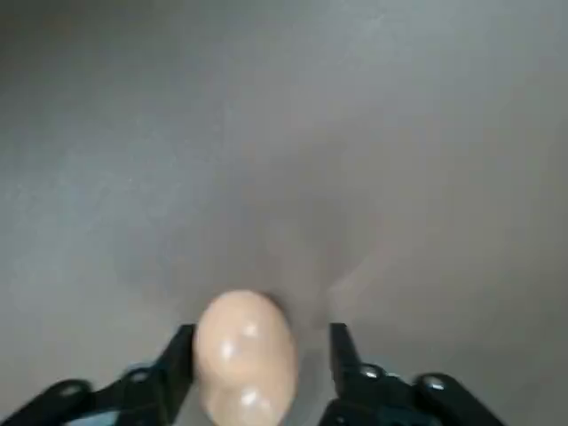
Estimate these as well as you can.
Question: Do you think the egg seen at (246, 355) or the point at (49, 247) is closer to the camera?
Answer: egg seen at (246, 355)

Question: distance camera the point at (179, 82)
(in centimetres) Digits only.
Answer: 17.9

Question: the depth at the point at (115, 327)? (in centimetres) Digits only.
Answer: 16.3

